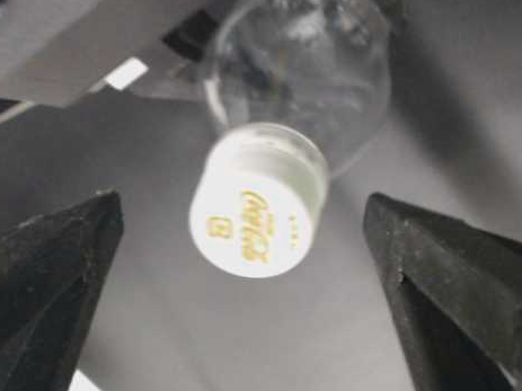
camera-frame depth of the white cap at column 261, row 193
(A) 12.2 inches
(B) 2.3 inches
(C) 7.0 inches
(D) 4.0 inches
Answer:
(C)
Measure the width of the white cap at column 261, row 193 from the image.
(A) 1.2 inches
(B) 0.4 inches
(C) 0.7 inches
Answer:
(A)
